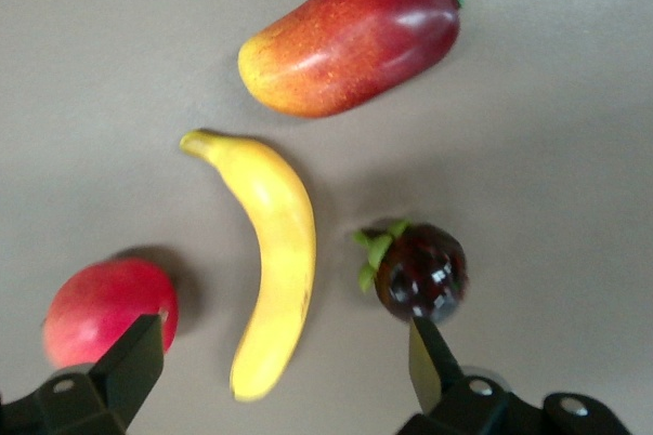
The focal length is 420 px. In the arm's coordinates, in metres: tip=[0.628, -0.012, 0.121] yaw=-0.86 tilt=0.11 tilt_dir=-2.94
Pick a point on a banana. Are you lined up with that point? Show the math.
Banana: pixel (276, 252)
Where the gripper would land: (303, 253)
Error right in the image ~ -0.016 m
Error up in the image ~ 0.001 m
Image right, in the arm's axes = (cos(yaw), sin(yaw)) = (cos(-0.86), sin(-0.86)) = (0.652, -0.758)
Image up, in the arm's axes = (-sin(yaw), cos(yaw)) = (0.758, 0.652)
Move = error right * image right + error up * image up = -0.016 * (0.652, -0.758) + 0.001 * (0.758, 0.652) = (-0.010, 0.013) m
New position = tip + move = (0.628, -0.012) + (-0.010, 0.013) = (0.618, 0.001) m
Distance to move = sqrt((-0.010)**2 + 0.013**2) = 0.016 m
Lined up (within 0.02 m)? 0.016 < 0.02, so yes
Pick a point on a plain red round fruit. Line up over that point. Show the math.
Plain red round fruit: pixel (108, 311)
Where the gripper would land: (303, 253)
Error right in the image ~ -0.113 m
Error up in the image ~ -0.025 m
Image right, in the arm's axes = (cos(yaw), sin(yaw)) = (cos(-0.86), sin(-0.86)) = (0.652, -0.758)
Image up, in the arm's axes = (-sin(yaw), cos(yaw)) = (0.758, 0.652)
Move = error right * image right + error up * image up = -0.113 * (0.652, -0.758) + (-0.025) * (0.758, 0.652) = (-0.093, 0.069) m
New position = tip + move = (0.628, -0.012) + (-0.093, 0.069) = (0.535, 0.057) m
Distance to move = sqrt((-0.093)**2 + 0.069**2) = 0.116 m
Lined up before moving (within 0.02 m)? 0.116 >= 0.02, so no
